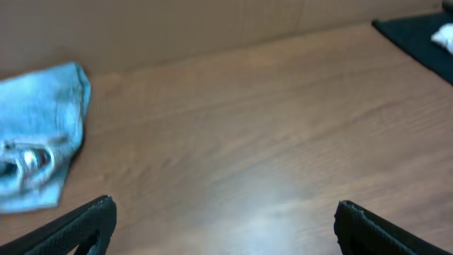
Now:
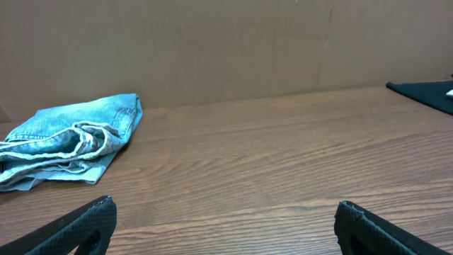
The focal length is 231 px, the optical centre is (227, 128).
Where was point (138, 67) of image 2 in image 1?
[66, 27]
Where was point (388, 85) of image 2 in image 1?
[374, 23]
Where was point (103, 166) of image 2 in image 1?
[60, 182]
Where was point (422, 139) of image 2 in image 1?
[397, 109]
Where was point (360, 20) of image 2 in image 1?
out of view
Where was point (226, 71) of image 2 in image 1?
[187, 21]
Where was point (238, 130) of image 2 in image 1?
[209, 107]
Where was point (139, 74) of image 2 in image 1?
[70, 36]
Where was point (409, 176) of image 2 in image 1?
[378, 163]
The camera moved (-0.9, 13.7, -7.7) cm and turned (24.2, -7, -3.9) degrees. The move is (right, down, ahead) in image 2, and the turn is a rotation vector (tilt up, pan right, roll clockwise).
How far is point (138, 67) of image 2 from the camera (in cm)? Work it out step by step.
In image 1: (66, 27)
Lens distortion: small
With the camera's turn undone = (66, 27) rotated by (-24.2, 7, 3.9) degrees = (120, 125)
Disparity in y = 125 - 67 = 58 px
Pixels from centre = 125 - 128 = -3 px
Depth = (focal length · move down - pixels from centre · move ahead) / disparity = (231 · 13.7 - (-3) · (-7.7)) / 58 = (3164.7 - 23.1) / 58 = 3141.6 / 58 = 54.2 cm
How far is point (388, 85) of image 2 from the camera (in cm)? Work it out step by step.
In image 1: (374, 23)
Lens distortion: small
With the camera's turn undone = (374, 23) rotated by (-24.2, 7, 3.9) degrees = (405, 134)
Disparity in y = 134 - 85 = 49 px
Pixels from centre = 134 - 128 = 6 px
Depth = (focal length · move down - pixels from centre · move ahead) / disparity = (231 · 13.7 - 6 · (-7.7)) / 49 = (3164.7 - (-46.2)) / 49 = 3210.9 / 49 = 65.5 cm
